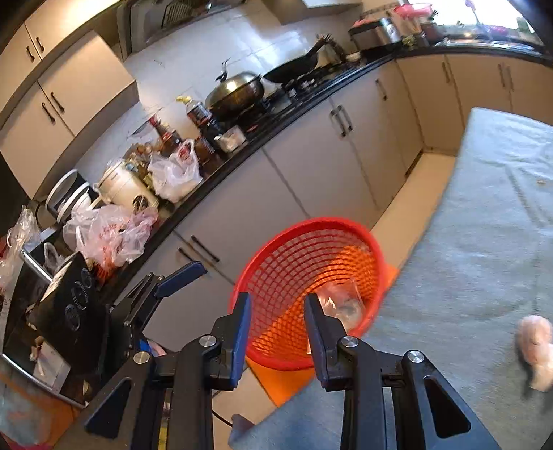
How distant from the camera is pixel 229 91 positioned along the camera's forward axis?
79.4 centimetres

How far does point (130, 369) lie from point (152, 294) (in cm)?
15.5

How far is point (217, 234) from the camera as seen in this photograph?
702 millimetres

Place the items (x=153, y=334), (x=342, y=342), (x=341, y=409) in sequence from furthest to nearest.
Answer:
(x=153, y=334)
(x=341, y=409)
(x=342, y=342)

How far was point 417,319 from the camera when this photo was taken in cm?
14.8

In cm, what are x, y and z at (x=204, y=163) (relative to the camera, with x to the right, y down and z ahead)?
(-28.8, -24.9, 83.5)

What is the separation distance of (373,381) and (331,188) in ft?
2.98

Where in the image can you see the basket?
[305,291]

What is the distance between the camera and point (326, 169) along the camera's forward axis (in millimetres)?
875

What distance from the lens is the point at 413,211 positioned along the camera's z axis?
3.531 feet

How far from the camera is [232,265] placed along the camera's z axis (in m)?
0.76

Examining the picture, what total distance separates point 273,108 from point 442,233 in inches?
34.48

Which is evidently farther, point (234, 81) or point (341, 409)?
point (234, 81)

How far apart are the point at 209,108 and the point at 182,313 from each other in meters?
0.82

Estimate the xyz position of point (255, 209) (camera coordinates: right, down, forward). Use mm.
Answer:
(-72, -54, 752)

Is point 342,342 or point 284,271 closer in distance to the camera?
point 342,342

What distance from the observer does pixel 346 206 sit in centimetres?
99.5

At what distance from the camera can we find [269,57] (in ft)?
3.69
